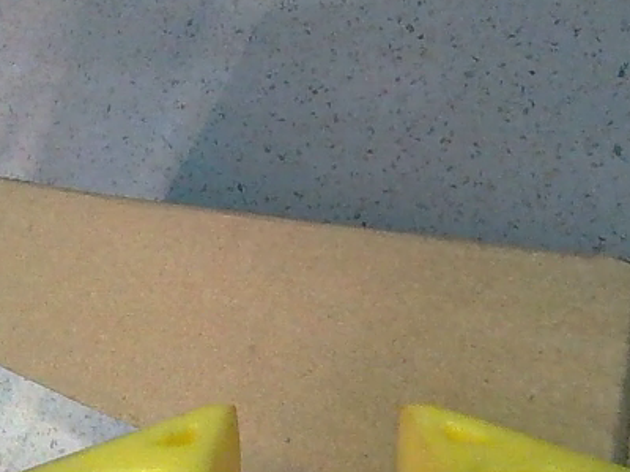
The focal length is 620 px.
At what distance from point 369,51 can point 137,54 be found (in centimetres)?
17.8

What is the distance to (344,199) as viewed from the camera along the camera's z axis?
11.95 inches

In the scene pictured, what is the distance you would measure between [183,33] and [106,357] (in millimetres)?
273

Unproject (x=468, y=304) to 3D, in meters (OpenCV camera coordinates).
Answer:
(0.028, 0.013, 0.115)

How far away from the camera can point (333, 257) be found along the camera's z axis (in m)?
0.131

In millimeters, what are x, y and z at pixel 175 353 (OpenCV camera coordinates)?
(-33, 28, 148)

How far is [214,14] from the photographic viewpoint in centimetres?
36.6

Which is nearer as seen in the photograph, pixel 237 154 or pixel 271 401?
pixel 271 401

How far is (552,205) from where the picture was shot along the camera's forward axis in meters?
0.249

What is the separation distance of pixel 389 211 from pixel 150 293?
0.157 meters

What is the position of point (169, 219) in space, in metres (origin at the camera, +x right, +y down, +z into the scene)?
(-0.037, -0.004, 0.155)

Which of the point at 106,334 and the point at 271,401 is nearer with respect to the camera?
the point at 271,401

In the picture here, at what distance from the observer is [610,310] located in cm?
10.2

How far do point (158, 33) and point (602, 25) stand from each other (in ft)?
0.881

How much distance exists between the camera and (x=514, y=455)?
74 millimetres

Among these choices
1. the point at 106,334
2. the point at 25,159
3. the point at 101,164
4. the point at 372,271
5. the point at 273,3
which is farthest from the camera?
the point at 25,159

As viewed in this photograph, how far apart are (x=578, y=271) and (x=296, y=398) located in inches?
2.43

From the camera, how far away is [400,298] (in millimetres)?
122

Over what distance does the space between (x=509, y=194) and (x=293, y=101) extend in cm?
12.7

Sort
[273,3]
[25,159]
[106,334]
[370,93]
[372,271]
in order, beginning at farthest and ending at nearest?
[25,159] > [273,3] > [370,93] > [106,334] > [372,271]

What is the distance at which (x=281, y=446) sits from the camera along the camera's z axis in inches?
5.18

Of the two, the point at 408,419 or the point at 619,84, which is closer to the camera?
the point at 408,419

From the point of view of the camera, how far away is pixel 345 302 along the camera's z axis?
12.8 centimetres
